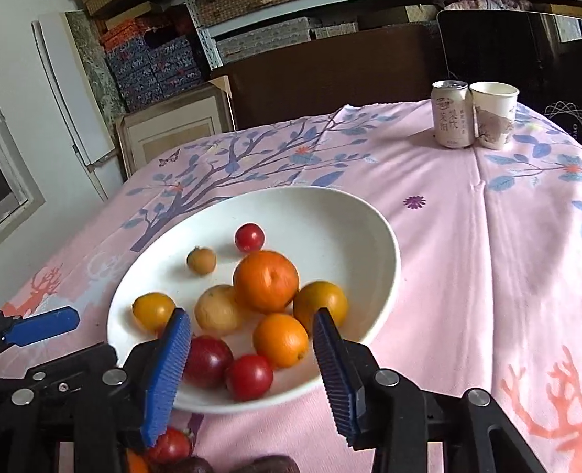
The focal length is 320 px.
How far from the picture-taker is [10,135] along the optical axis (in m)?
0.929

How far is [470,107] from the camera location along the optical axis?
379 mm

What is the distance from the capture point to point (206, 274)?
12.38 inches

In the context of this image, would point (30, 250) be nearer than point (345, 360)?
No

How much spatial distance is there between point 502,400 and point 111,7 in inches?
75.61

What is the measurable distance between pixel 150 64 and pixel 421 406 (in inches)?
66.95

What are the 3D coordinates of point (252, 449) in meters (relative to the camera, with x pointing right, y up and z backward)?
(-0.021, -0.134, -0.171)

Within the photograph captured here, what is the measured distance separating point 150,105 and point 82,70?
442 mm

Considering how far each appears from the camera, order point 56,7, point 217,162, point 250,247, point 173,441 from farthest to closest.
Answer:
point 56,7
point 217,162
point 250,247
point 173,441

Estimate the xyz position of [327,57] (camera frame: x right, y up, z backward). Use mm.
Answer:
(153, 669, -1085)

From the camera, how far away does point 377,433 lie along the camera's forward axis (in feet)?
0.219

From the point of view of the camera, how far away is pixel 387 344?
0.697 ft

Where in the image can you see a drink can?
[452,114]

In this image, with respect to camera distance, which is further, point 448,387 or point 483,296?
point 483,296

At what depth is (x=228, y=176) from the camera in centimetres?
52.4

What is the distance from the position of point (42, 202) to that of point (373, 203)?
1406mm

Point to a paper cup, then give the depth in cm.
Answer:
(494,114), 35.3 cm

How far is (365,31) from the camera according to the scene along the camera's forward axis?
0.990m

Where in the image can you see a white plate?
[355, 224]

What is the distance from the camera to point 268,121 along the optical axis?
1272 mm
